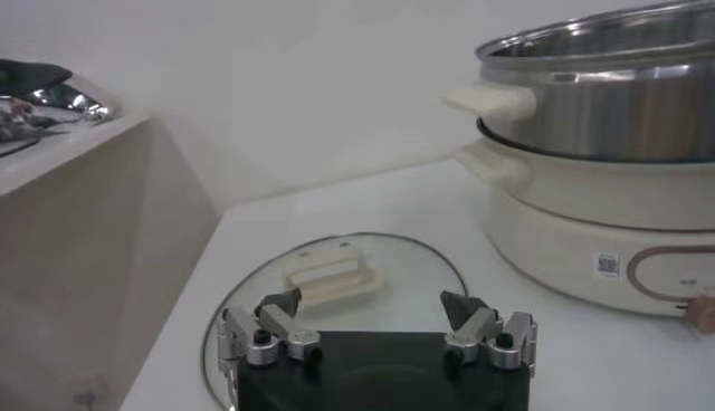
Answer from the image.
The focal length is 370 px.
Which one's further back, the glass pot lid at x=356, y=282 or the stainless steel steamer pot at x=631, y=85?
The glass pot lid.
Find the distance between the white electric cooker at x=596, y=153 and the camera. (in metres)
0.263 meters.
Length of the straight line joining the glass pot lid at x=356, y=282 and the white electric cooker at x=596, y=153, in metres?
0.239 meters.
